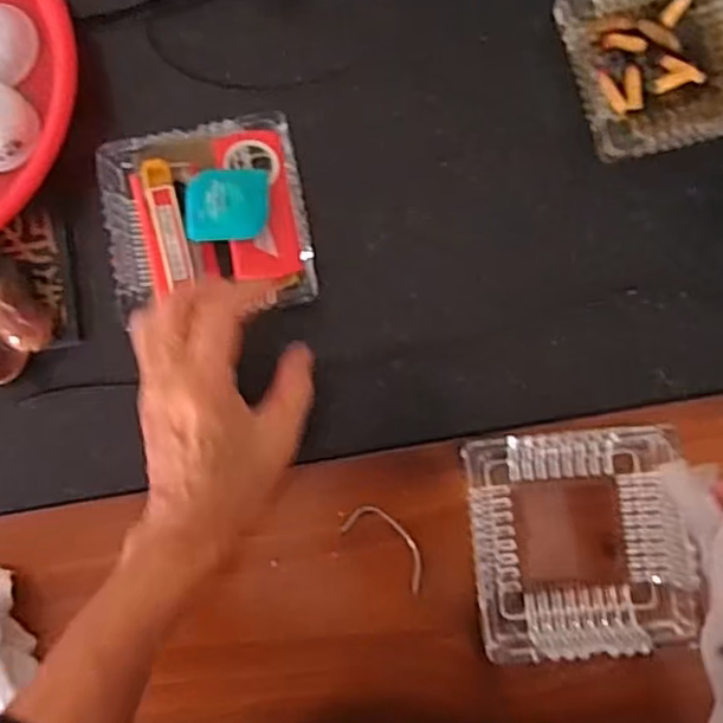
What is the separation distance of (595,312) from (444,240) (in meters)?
0.10

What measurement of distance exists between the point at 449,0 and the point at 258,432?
0.33 metres

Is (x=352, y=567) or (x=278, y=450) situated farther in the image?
(x=352, y=567)

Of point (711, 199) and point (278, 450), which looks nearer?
point (278, 450)

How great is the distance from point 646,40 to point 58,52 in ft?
1.24

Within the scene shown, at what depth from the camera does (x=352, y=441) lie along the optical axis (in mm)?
485

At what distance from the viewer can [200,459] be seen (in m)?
0.35

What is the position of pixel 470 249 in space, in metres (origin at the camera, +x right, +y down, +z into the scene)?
(0.070, -0.074, 0.490)

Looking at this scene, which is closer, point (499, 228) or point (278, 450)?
point (278, 450)

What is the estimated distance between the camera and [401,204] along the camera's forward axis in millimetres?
490

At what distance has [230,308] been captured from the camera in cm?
36.0

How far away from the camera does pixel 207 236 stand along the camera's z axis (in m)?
0.44

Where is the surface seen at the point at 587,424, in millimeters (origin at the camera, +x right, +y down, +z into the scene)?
(139, 37, 477)

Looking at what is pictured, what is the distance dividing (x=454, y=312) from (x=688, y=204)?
16.4 centimetres

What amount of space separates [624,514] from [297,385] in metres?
0.22

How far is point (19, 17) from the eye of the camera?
19.11 inches

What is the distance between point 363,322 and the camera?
1.608ft

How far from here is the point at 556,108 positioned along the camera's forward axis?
0.49 metres

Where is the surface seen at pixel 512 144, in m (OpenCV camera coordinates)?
(0.099, -0.143, 0.492)

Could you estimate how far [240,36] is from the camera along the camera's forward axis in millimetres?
500

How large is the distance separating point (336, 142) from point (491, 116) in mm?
104
